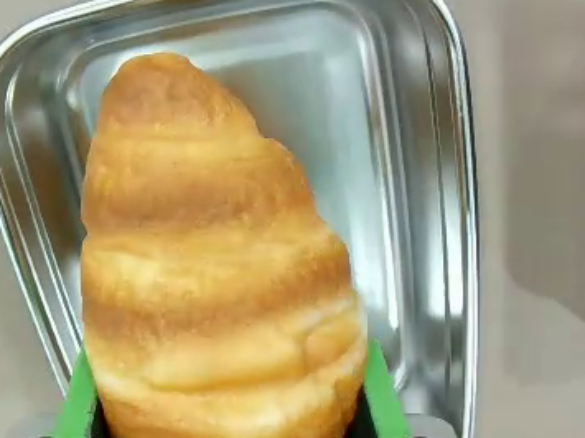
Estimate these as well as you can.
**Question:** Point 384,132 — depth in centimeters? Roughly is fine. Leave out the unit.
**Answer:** 20

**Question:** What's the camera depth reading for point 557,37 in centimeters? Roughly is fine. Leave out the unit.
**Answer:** 20

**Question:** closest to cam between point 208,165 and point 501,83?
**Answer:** point 208,165

